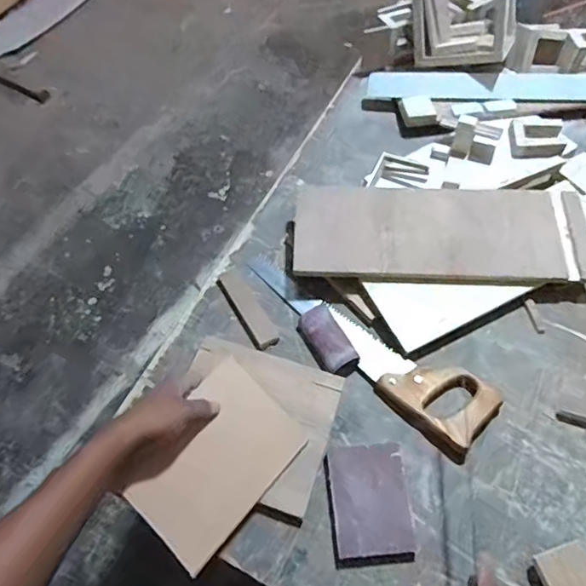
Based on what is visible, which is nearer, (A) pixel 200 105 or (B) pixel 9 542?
(B) pixel 9 542

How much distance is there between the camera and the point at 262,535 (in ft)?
2.063

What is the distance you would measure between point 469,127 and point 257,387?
1.851 ft

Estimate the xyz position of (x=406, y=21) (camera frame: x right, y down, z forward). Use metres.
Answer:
(0.233, -0.555, 1.022)

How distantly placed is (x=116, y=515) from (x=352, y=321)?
1.014m

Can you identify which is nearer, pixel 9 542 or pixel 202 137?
pixel 9 542

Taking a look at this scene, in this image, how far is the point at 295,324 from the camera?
77.8 centimetres

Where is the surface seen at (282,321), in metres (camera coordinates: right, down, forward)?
(-0.016, 0.043, 0.779)

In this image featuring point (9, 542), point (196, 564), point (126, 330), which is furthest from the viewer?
point (126, 330)

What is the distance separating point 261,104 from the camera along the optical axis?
85.46 inches

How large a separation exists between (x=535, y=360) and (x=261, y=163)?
4.910 feet

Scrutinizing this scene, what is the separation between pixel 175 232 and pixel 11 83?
1.134 meters

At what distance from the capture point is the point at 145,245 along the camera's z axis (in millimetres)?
1831

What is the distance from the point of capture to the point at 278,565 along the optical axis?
0.615 metres

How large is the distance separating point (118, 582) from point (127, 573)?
28mm

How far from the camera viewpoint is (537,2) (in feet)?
4.935

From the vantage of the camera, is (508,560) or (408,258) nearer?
(508,560)

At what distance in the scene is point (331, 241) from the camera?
778mm

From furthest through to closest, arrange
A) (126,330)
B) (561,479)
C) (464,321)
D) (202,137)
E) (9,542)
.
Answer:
1. (202,137)
2. (126,330)
3. (464,321)
4. (561,479)
5. (9,542)

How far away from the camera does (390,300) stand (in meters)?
0.746

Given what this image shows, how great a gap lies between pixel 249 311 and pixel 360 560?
36.3 centimetres

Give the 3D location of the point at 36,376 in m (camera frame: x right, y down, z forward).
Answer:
(-0.810, 0.263, 1.614)

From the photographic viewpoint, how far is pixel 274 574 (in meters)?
0.612
